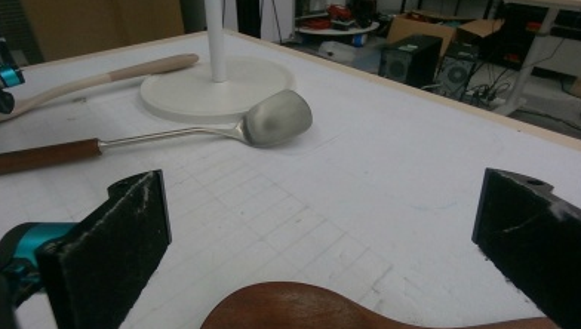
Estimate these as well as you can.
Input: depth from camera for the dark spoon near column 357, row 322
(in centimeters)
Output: Along the camera's viewing axis, the dark spoon near column 357, row 322 is 16.6 centimeters out.
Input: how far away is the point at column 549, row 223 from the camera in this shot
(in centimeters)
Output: The range from the camera to the point at column 549, row 223 is 6.9 centimeters.
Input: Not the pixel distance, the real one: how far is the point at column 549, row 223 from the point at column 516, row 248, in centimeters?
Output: As the crow flies, the point at column 549, row 223 to the point at column 516, row 248 is 1.2 centimeters.
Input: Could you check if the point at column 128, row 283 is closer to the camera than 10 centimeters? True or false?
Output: true
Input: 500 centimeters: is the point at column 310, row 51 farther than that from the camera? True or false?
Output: false
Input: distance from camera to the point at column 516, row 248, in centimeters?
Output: Seen from the camera, the point at column 516, row 248 lies at a depth of 7.8 centimeters.
